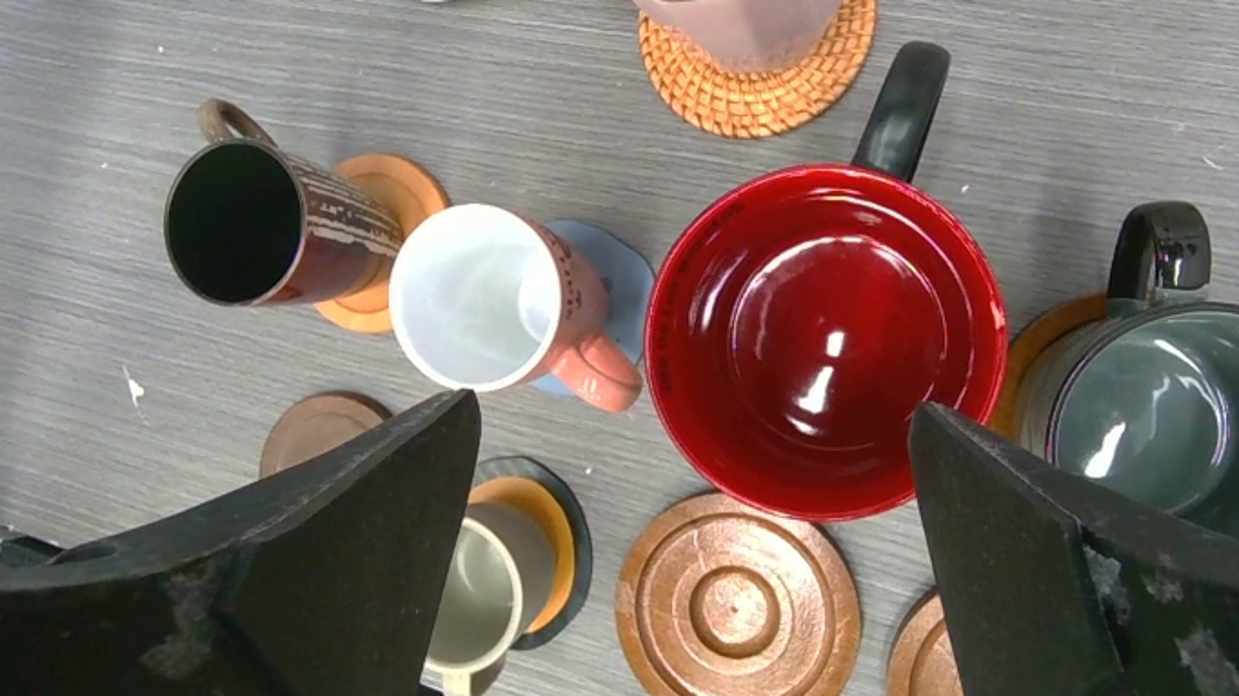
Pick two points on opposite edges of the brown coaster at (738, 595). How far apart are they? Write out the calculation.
Physical size ~ 10.8 cm
Edges: (620, 582), (854, 660)
Apparent size = sqrt((854 - 620)**2 + (660 - 582)**2) = 247 px
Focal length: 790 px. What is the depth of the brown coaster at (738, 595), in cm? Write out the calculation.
Depth = focal length * physical size / apparent size = 790 * 10.8 / 247 = 34.5 cm
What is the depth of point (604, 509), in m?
0.370
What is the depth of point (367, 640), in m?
0.105
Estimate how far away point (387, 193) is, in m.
0.389
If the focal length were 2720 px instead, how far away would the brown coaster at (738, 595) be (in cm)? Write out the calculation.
Depth = focal length * physical size / apparent size = 2720 * 10.8 / 247 = 118.9 cm
